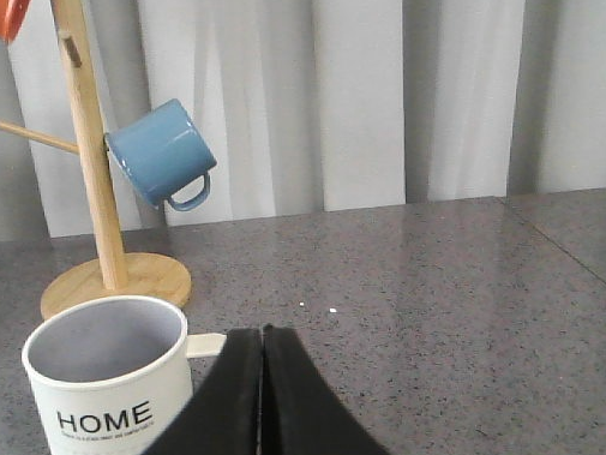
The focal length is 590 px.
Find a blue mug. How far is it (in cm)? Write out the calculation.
Location: (160, 151)
Edge pixels: (140, 119), (195, 207)
Span in the image = √((195 - 140)² + (207 - 119)²) = 104 px
True span ≈ 8.8 cm
Depth = focal length × true span / span in the image = 590 × 8.8 / 104 = 49.9 cm
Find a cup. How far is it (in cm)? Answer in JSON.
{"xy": [107, 361], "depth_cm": 34.7}
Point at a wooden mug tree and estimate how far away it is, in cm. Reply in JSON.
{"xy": [117, 271], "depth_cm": 51.4}
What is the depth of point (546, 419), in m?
0.36
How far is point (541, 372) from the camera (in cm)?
39.9
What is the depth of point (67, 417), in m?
0.28
